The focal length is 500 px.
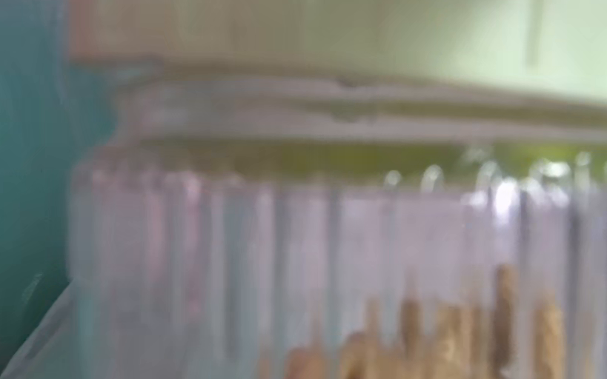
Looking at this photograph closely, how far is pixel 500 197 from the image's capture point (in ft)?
0.14

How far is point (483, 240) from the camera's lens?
0.139ft

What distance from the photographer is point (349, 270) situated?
0.04 metres

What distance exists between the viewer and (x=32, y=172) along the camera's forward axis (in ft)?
1.07

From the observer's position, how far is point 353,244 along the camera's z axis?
1.74 inches

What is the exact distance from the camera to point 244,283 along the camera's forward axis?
0.158 ft

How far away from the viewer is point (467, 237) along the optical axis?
4.2cm

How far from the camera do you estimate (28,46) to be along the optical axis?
0.910 feet
